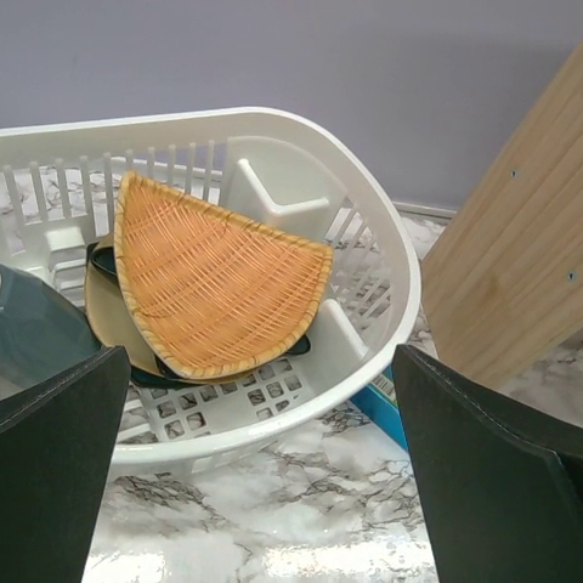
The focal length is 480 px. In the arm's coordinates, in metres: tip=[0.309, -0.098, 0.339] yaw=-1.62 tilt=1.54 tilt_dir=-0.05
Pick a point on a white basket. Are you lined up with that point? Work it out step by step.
White basket: pixel (397, 281)
Going straight down, the gripper lands at: (179, 552)
Error right in the image ≈ 0.160 m
Error up in the image ≈ 0.204 m
Image right, in the arm's axes = (cos(yaw), sin(yaw)) = (cos(-1.62), sin(-1.62)) = (-0.049, -0.999)
Image up, in the arm's axes = (-sin(yaw), cos(yaw)) = (0.999, -0.049)
Move = error right × image right + error up × image up = 0.160 × (-0.049, -0.999) + 0.204 × (0.999, -0.049) = (0.196, -0.170) m
Goal = tip + move = (0.309, -0.098) + (0.196, -0.170) = (0.505, -0.268) m
Length of the move = √(0.196² + (-0.170)²) = 0.259 m
Lined up (within 0.02 m)? 0.259 ≥ 0.02, so no
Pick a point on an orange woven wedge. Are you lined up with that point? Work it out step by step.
Orange woven wedge: pixel (220, 286)
Going straight down, the gripper lands at: (179, 552)
Error right in the image ≈ 0.006 m
Error up in the image ≈ 0.228 m
Image right, in the arm's axes = (cos(yaw), sin(yaw)) = (cos(-1.62), sin(-1.62)) = (-0.049, -0.999)
Image up, in the arm's axes = (-sin(yaw), cos(yaw)) = (0.999, -0.049)
Move = error right × image right + error up × image up = 0.006 × (-0.049, -0.999) + 0.228 × (0.999, -0.049) = (0.227, -0.017) m
Goal = tip + move = (0.309, -0.098) + (0.227, -0.017) = (0.536, -0.115) m
Length of the move = √(0.227² + (-0.017)²) = 0.228 m
Lined up (within 0.02 m)? 0.228 ≥ 0.02, so no
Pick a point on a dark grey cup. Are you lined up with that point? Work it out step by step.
Dark grey cup: pixel (1, 322)
Going straight down, the gripper lands at: (179, 552)
Error right in the image ≈ -0.150 m
Error up in the image ≈ 0.115 m
Image right, in the arm's axes = (cos(yaw), sin(yaw)) = (cos(-1.62), sin(-1.62)) = (-0.049, -0.999)
Image up, in the arm's axes = (-sin(yaw), cos(yaw)) = (0.999, -0.049)
Move = error right × image right + error up × image up = -0.150 × (-0.049, -0.999) + 0.115 × (0.999, -0.049) = (0.122, 0.144) m
Goal = tip + move = (0.309, -0.098) + (0.122, 0.144) = (0.431, 0.046) m
Length of the move = √(0.122² + 0.144²) = 0.189 m
Lined up (within 0.02 m)? 0.189 ≥ 0.02, so no
